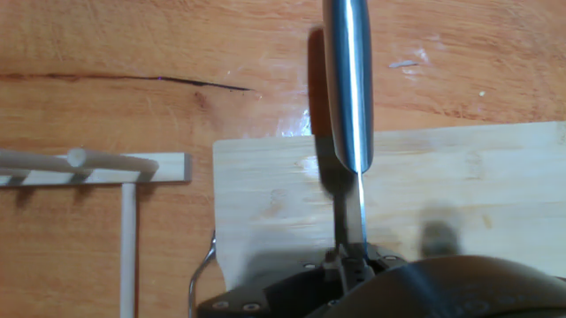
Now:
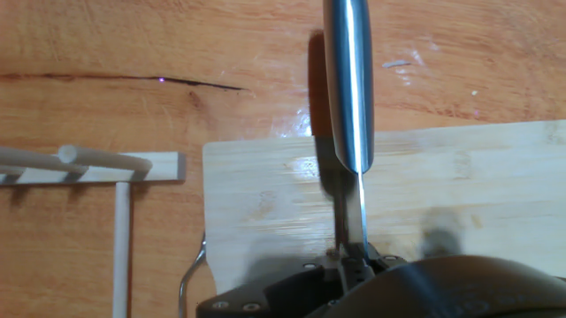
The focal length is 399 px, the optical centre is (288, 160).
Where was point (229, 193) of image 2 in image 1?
[236, 194]
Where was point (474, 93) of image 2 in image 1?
[482, 94]
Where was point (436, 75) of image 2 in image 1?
[444, 75]
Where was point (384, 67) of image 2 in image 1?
[391, 67]
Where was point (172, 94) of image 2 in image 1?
[177, 94]
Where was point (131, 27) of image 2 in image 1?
[136, 27]
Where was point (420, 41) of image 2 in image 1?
[427, 41]
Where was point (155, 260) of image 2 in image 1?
[161, 261]
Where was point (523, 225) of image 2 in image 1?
[531, 226]
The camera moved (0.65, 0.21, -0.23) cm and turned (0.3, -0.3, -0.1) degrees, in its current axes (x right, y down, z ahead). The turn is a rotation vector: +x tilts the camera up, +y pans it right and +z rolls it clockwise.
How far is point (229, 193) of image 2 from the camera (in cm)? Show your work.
In image 1: (236, 194)
Lens distortion: small
With the camera's turn undone = (236, 194) rotated by (-0.3, 0.3, 0.1) degrees = (238, 196)
Shift in x = 238 - 229 = 9 px, too small to triangulate
Estimated depth ≈ 26.9 cm
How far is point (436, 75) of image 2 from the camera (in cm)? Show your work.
In image 1: (444, 75)
Lens distortion: small
With the camera's turn undone = (444, 75) rotated by (-0.3, 0.3, 0.1) degrees = (446, 77)
Shift in x = 446 - 436 = 10 px
Pixels from centre = 446 - 288 = 158 px
Depth = (focal length * move right - pixels from centre * move ahead) / shift = (399 * 0.65 - 158 * (-0.23)) / 10 = (259.35 - (-36.34)) / 10 = 295.69 / 10 = 29.6 cm
